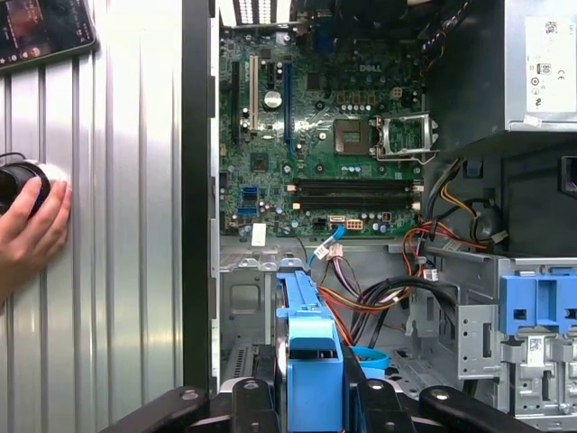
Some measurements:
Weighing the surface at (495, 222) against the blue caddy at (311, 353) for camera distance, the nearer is the blue caddy at (311, 353).
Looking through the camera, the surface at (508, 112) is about 29 centimeters away.
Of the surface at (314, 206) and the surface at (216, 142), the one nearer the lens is the surface at (216, 142).
